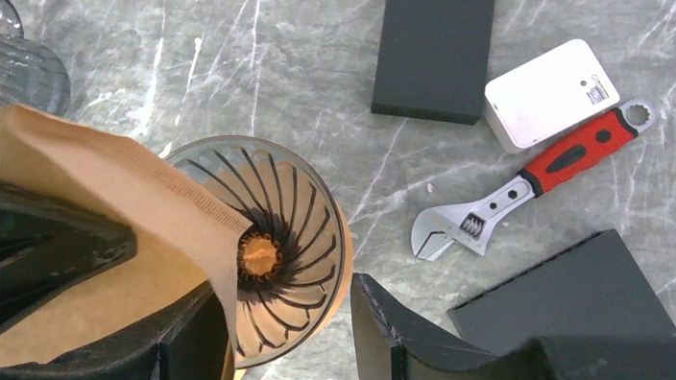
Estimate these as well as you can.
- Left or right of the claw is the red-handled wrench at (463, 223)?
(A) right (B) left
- (A) right
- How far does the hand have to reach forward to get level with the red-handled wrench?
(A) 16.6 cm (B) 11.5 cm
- (A) 16.6 cm
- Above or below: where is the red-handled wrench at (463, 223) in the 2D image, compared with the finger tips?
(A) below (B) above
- (B) above
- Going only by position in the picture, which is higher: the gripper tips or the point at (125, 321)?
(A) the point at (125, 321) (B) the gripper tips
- (B) the gripper tips
